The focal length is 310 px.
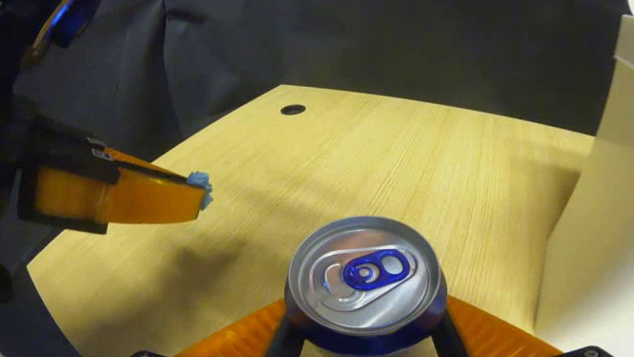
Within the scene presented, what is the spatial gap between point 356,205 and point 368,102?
0.344 m

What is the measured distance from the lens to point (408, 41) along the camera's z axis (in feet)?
1.694

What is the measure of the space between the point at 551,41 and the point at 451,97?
0.257m

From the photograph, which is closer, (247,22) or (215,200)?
(215,200)

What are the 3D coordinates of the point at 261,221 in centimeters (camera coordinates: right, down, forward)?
(-7.1, 6.2, 37.8)

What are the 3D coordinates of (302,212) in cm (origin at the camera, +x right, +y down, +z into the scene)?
(-1.9, 4.9, 38.4)

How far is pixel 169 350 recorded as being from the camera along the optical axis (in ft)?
0.765

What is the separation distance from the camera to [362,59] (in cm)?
60.8

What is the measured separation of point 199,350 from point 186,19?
0.745 meters

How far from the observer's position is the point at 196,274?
0.316 meters

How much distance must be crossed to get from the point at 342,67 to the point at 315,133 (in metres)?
0.227

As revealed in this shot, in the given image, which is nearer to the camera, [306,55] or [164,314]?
[164,314]

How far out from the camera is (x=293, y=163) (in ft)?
1.561

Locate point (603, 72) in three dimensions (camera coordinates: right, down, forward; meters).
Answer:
(0.492, -0.215, 0.319)

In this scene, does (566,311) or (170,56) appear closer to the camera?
(566,311)

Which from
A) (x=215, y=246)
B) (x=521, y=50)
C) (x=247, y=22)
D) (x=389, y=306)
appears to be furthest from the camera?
(x=247, y=22)

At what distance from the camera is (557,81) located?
1.297ft

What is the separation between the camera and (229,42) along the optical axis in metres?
0.646

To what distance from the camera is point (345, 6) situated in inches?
20.36

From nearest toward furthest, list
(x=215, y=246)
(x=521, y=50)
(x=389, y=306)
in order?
(x=389, y=306)
(x=215, y=246)
(x=521, y=50)

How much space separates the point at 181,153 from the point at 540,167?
63.6cm

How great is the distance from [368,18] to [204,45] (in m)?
0.392

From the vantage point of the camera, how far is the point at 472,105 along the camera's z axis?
553 mm
